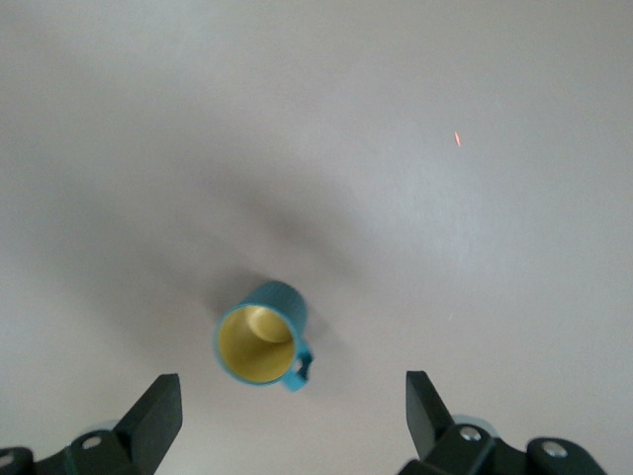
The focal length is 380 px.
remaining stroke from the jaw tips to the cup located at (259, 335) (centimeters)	27
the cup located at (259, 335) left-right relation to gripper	left
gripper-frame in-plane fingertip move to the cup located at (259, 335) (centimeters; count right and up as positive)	[-6, -8]
